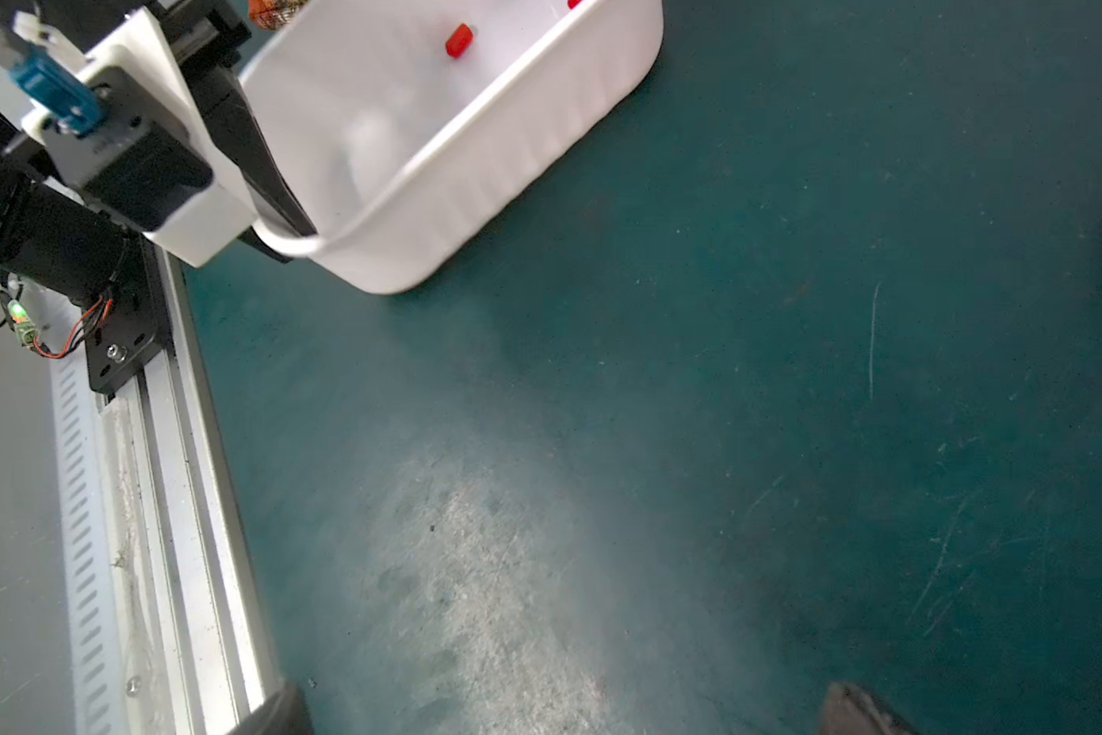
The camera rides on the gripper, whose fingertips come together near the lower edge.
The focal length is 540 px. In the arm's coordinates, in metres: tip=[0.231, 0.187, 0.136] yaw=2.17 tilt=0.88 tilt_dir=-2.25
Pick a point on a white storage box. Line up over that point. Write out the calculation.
White storage box: at (381, 96)
Where the gripper would land: (663, 680)
Offset right in the picture ≈ -0.167 m
Offset up in the picture ≈ 0.336 m
Picture right, in the arm's axes = (cos(yaw), sin(yaw)) = (cos(2.17), sin(2.17)) = (-0.564, 0.826)
Picture up, in the arm's axes = (-sin(yaw), cos(yaw)) = (-0.826, -0.564)
Move = offset right × picture right + offset up × picture up = -0.167 × (-0.564, 0.826) + 0.336 × (-0.826, -0.564) = (-0.183, -0.327) m
New position = tip + move = (0.231, 0.187) + (-0.183, -0.327) = (0.048, -0.140) m
Length of the move = √((-0.183)² + (-0.327)²) = 0.375 m
Lined up to begin with (within 0.02 m)? 0.375 ≥ 0.02, so no
